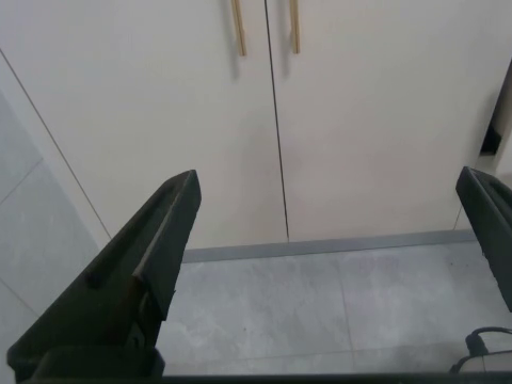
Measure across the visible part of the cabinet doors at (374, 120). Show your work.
True span ≈ 40.9 cm
Edge pixels: (278, 120), (489, 120)
Span in the image = 489 − 278 = 211 px
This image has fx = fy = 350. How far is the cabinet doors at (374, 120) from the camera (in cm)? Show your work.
Distance = focal length × true span ÷ span in the image = 350 × 40.9 ÷ 211 = 67.8 cm
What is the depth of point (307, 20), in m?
0.524
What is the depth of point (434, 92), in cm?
62.1
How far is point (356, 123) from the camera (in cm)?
65.0
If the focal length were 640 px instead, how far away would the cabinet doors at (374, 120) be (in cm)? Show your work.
Distance = focal length × true span ÷ span in the image = 640 × 40.9 ÷ 211 = 124.1 cm
